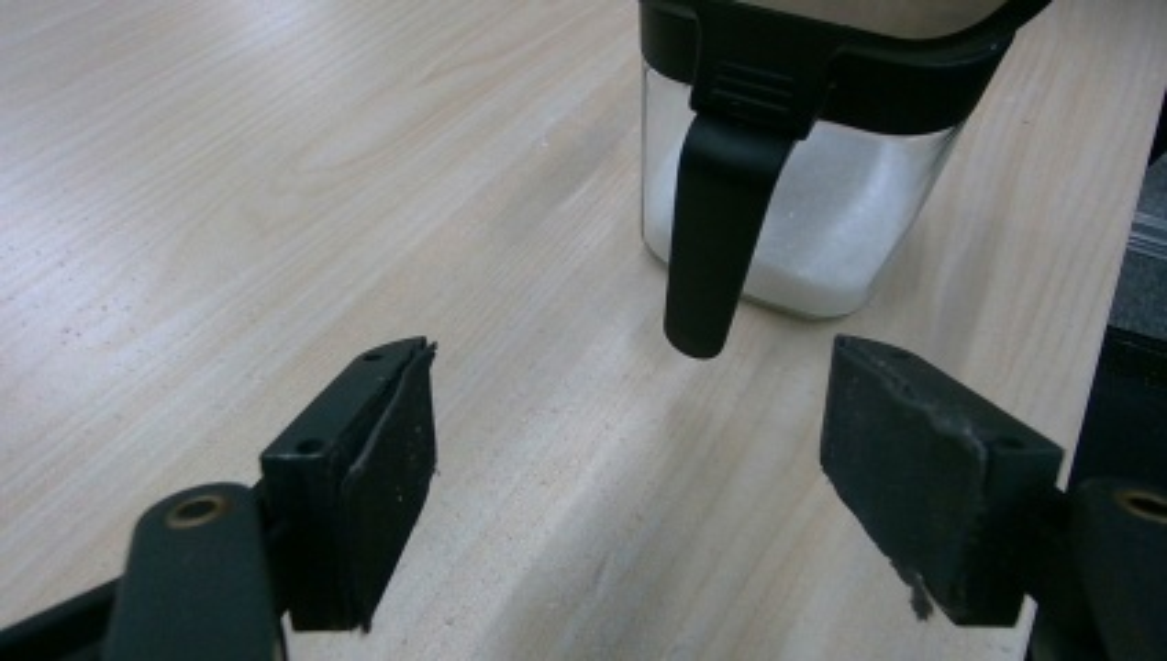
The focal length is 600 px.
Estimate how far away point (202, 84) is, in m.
0.27
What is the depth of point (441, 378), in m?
0.17
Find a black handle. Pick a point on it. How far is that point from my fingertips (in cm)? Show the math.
Where the fingertips would meet: pixel (634, 370), depth ≈ 11.4 cm
Black handle: pixel (736, 155), depth ≈ 11.2 cm
Ahead = object depth − fingertip depth = 11.2 − 11.4 = -0.2 cm
Right of the fingertips ≈ 1.9 cm
Down from the fingertips ≈ -4.0 cm
Total distance = √(ahead² + right² + down²) = √((-0.2)² + 1.9² + (-4.0)²) = 4.4 cm
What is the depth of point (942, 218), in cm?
19.7
